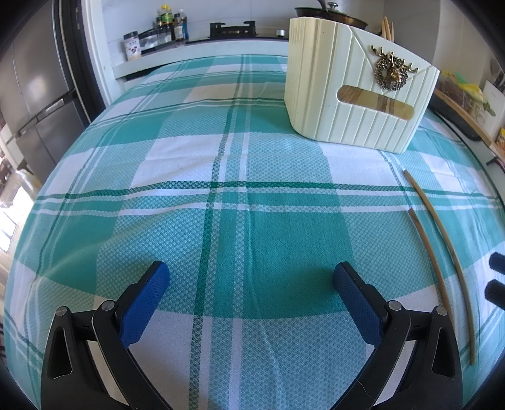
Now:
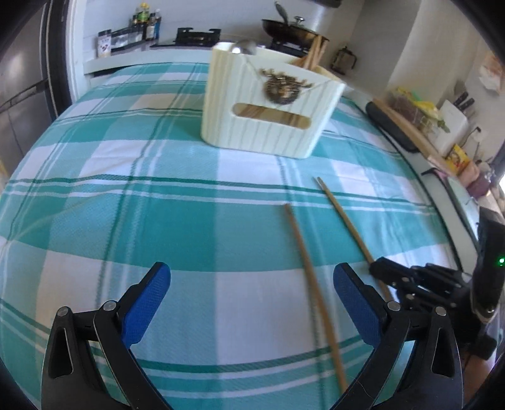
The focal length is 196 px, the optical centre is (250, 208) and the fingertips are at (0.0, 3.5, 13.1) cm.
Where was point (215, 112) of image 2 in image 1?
[316, 97]
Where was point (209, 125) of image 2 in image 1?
[306, 113]
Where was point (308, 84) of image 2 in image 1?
[414, 69]
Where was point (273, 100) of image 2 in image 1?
[383, 85]
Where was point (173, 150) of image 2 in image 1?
[263, 145]
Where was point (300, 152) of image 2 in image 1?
[400, 145]
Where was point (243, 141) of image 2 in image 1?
[346, 133]
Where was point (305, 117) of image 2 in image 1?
[409, 106]
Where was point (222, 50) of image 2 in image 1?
[319, 21]
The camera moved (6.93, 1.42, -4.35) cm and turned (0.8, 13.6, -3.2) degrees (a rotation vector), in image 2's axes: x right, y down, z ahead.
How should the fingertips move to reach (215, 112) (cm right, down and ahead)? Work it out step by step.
Same point in image 1: (316, 97)
Lens distortion: too large to triangulate
Estimated depth ≈ 20.4 cm
Right of the camera ≈ -4.1 cm
Down from the camera ≈ -11.2 cm
From the fingertips = (right, down, depth) - fingertips = (-4.1, -11.2, 20.4) - (0.0, 3.5, 13.1) = (-4.1, -14.7, 7.3) cm
Between the fingers? no
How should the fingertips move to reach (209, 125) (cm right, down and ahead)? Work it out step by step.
Same point in image 1: (306, 113)
Lens distortion: too large to triangulate
Estimated depth ≈ 22.1 cm
Right of the camera ≈ -5.1 cm
Down from the camera ≈ -10.2 cm
From the fingertips = (right, down, depth) - fingertips = (-5.1, -10.2, 22.1) - (0.0, 3.5, 13.1) = (-5.1, -13.7, 9.0) cm
Between the fingers? no
